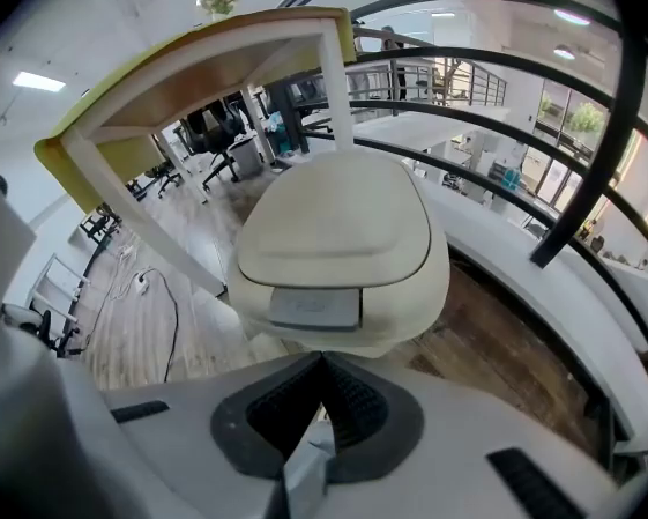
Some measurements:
- Euclidean distance the small pale panel near (313, 308) to pixel (360, 245) (metres): 0.060
- camera depth of pixel (302, 309) (metres): 0.116
- distance pixel (260, 168) to pixel (302, 309) (metres): 1.741
